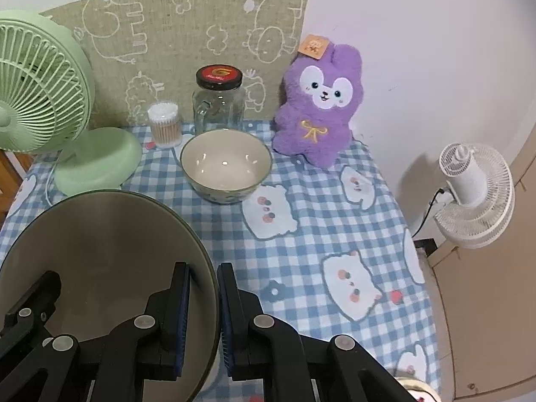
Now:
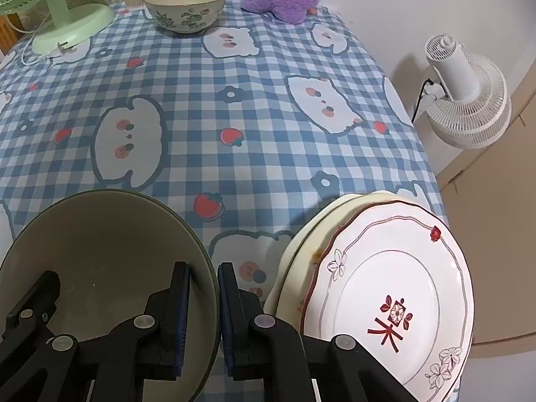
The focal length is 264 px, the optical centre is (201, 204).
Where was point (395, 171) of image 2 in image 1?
[401, 340]
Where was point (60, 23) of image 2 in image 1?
[84, 157]
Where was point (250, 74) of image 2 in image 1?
[290, 263]
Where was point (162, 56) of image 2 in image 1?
[205, 235]
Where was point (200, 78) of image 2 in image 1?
[246, 272]
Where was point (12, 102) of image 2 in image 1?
hidden
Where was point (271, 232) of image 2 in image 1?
out of view
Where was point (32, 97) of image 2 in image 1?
hidden
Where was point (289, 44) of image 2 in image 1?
[322, 206]
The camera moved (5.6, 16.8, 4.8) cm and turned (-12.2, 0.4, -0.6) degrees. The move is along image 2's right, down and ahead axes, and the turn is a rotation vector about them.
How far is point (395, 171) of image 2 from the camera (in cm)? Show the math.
Match in image 1: (401, 340)
Lens distortion: too large to triangulate
Depth by eye ≈ 23.1 cm
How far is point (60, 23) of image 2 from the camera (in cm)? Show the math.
Match in image 1: (84, 157)
Lens distortion: too large to triangulate
Depth by eye ≈ 35.2 cm
